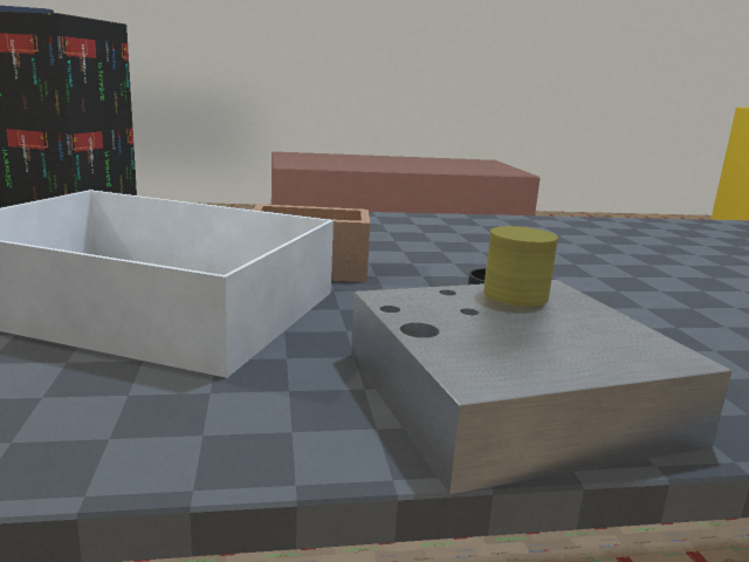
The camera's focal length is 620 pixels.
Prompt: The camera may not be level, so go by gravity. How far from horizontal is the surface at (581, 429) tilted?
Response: Approximately 90°.

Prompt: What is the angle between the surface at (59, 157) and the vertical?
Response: Approximately 0°.

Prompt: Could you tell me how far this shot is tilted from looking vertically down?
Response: Approximately 72°.

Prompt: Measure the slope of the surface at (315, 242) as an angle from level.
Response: Approximately 90°.

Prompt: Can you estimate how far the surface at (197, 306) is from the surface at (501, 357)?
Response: Approximately 21 cm.

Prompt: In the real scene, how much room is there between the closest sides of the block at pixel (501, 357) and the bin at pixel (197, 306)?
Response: Approximately 7 cm.

